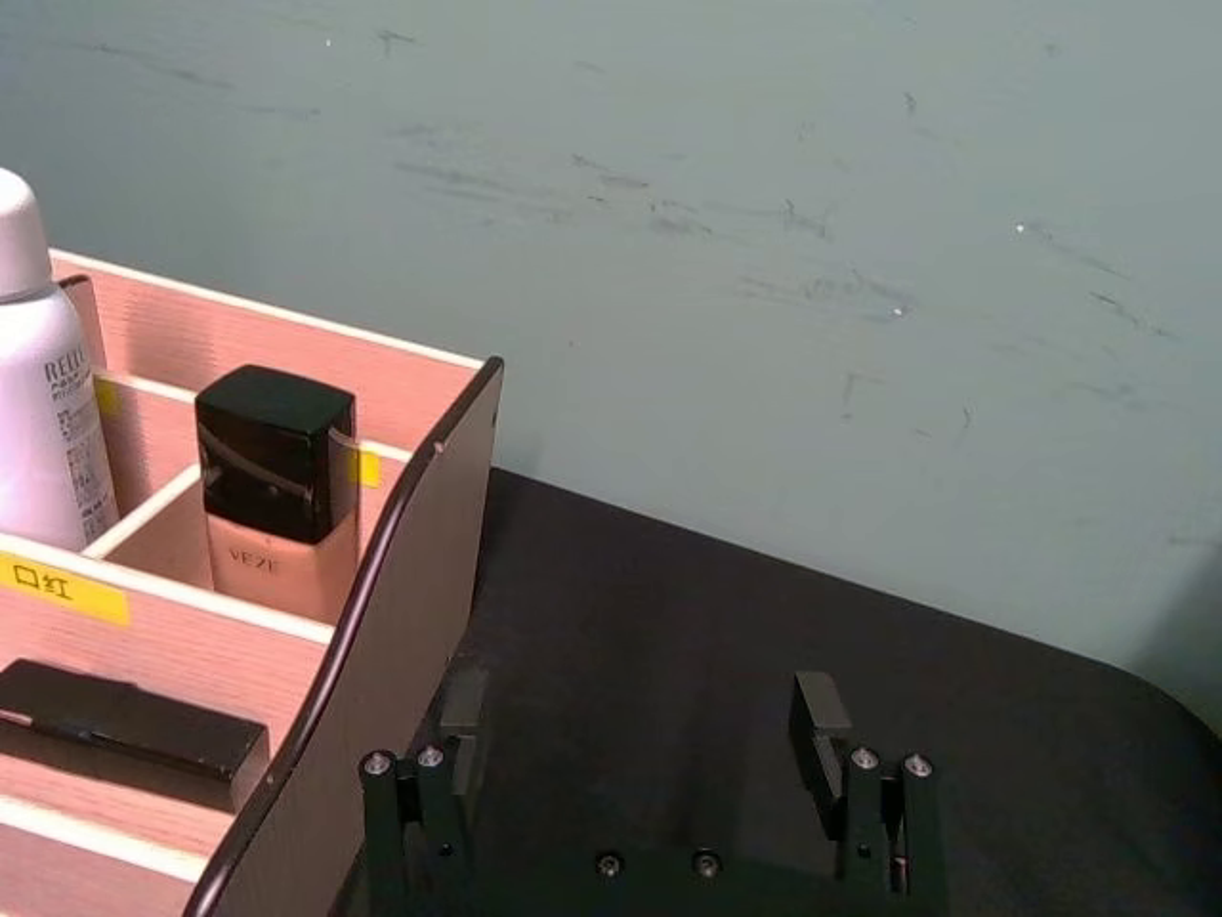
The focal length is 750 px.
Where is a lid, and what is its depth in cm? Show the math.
Position in the image: (277, 430)
Edges: (273, 370), (280, 536)
Apparent size = √((280 − 273)² + (536 − 370)²) = 166 px
True size ≈ 4.9 cm
Depth = focal length × true size ÷ apparent size = 750 × 4.9 ÷ 166 = 22.1 cm
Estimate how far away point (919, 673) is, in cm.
38.0
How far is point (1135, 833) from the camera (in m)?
0.33
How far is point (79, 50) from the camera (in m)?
0.42
